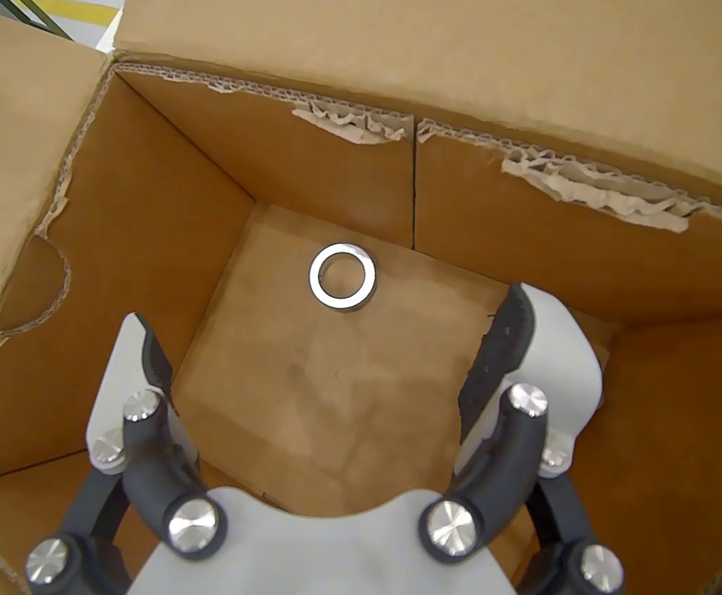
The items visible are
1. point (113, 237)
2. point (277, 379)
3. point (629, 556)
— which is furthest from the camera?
point (277, 379)

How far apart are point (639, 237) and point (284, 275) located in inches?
8.81

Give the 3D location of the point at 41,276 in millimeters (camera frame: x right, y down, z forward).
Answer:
(-153, -10, 145)

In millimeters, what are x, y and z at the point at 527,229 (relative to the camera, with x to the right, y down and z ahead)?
(72, -30, 153)

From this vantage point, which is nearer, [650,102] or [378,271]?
[650,102]

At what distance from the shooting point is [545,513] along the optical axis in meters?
0.078

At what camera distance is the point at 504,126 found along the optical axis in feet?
0.329

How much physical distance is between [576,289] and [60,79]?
0.281 meters

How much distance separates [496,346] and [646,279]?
103 millimetres

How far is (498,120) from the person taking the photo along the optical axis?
100 mm

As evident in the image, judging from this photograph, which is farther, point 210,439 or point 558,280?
point 210,439

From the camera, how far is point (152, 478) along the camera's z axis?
2.55 inches

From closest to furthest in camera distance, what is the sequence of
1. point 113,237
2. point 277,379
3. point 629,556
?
point 629,556
point 113,237
point 277,379

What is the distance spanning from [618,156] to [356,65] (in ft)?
0.272

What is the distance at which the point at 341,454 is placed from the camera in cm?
25.0

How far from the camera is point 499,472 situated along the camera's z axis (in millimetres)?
68

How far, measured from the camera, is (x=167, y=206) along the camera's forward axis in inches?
7.77

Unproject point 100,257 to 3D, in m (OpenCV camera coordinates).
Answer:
(-0.141, -0.021, 0.168)

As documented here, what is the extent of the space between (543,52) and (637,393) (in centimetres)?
18.0

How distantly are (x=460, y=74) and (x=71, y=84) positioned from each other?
0.166 m

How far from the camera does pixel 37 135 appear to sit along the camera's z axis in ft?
0.433

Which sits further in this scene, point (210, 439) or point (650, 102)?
point (210, 439)

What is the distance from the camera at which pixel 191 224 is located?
222 millimetres
